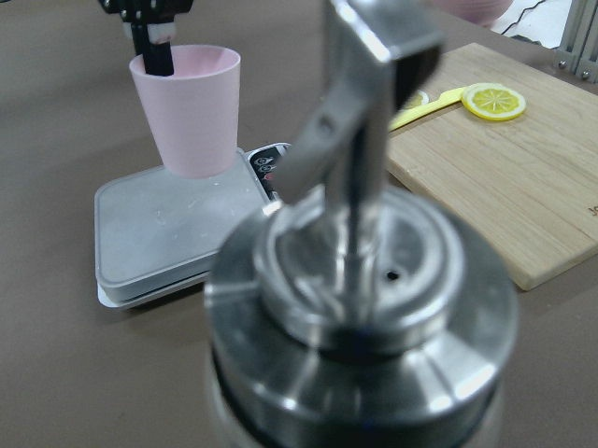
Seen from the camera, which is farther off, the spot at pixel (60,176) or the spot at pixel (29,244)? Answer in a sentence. The spot at pixel (60,176) is the farther one.
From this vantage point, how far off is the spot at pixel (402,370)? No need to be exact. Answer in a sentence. I'd estimate 10 cm.
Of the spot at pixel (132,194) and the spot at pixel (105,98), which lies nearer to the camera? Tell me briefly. The spot at pixel (132,194), it seems.
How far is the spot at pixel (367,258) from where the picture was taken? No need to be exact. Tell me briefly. 11 cm from the camera.
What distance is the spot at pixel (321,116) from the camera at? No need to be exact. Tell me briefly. Maybe 9 cm.
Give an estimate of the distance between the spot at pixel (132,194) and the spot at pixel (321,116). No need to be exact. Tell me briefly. Around 34 cm.
